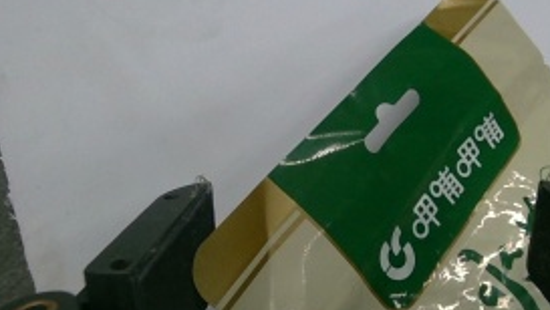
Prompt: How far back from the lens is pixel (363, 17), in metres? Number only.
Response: 0.177

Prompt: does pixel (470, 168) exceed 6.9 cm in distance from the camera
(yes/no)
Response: yes

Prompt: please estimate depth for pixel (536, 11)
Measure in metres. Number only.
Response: 0.171

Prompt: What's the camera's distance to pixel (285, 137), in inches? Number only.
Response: 5.8

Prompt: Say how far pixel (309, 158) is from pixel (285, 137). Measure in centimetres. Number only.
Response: 4.4

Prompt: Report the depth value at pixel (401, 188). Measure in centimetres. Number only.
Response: 11.1

